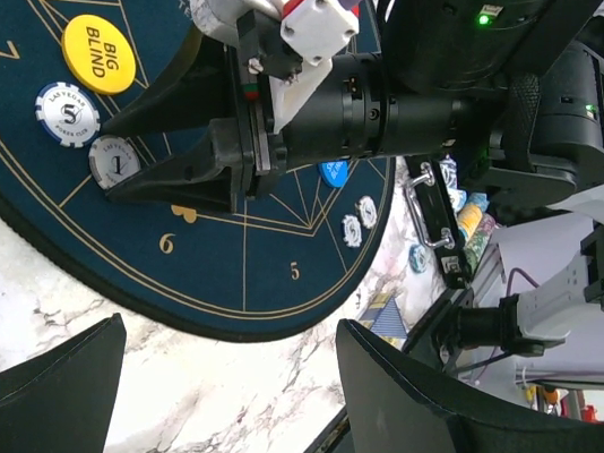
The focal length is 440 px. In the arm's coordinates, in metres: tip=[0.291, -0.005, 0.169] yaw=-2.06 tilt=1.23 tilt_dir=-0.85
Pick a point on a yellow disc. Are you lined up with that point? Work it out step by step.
Yellow disc: at (98, 52)
Spot straight below the gripper: (48, 344)
Offset right in the image ≈ 0.009 m
Offset up in the image ≈ 0.189 m
Image right, in the arm's axes = (cos(yaw), sin(yaw)) = (cos(-2.06), sin(-2.06)) = (-0.470, -0.883)
Image up, in the arm's axes = (-sin(yaw), cos(yaw)) = (0.883, -0.470)
Move = offset right × image right + offset up × image up = 0.009 × (-0.470, -0.883) + 0.189 × (0.883, -0.470) = (0.163, -0.097) m
New position = tip + move = (0.291, -0.005) + (0.163, -0.097) = (0.454, -0.102) m
Length of the move = √(0.163² + (-0.097)²) = 0.190 m
Lined up (within 0.02 m)? 0.190 ≥ 0.02, so no
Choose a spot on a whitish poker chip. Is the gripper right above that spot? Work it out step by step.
Whitish poker chip: at (68, 114)
Spot straight below the gripper: (48, 344)
Offset right in the image ≈ -0.005 m, after correcting for the viewing angle (in raw pixels, the point is right of the landing spot)
Offset up in the image ≈ 0.140 m
Image right, in the arm's axes = (cos(yaw), sin(yaw)) = (cos(-2.06), sin(-2.06)) = (-0.470, -0.883)
Image up, in the arm's axes = (-sin(yaw), cos(yaw)) = (0.883, -0.470)
Move = offset right × image right + offset up × image up = -0.005 × (-0.470, -0.883) + 0.140 × (0.883, -0.470) = (0.126, -0.061) m
New position = tip + move = (0.291, -0.005) + (0.126, -0.061) = (0.417, -0.066) m
Length of the move = √(0.126² + (-0.061)²) = 0.140 m
Lined up (within 0.02 m)? 0.140 ≥ 0.02, so no
